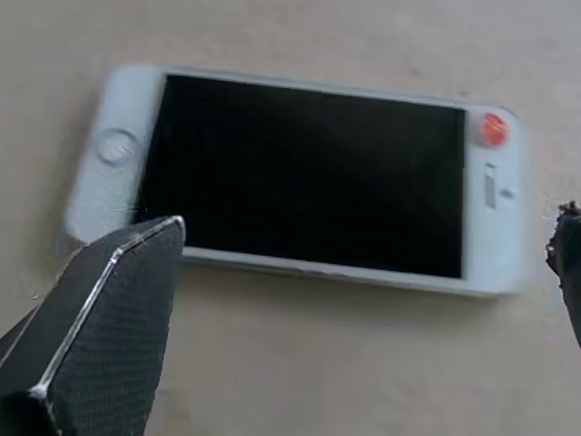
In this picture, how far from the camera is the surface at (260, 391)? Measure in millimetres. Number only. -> 124
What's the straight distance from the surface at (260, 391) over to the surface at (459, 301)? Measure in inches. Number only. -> 2
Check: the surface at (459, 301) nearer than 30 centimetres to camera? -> yes
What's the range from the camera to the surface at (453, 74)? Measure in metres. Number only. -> 0.16
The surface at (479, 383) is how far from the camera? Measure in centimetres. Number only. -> 13
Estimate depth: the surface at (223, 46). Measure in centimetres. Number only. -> 17
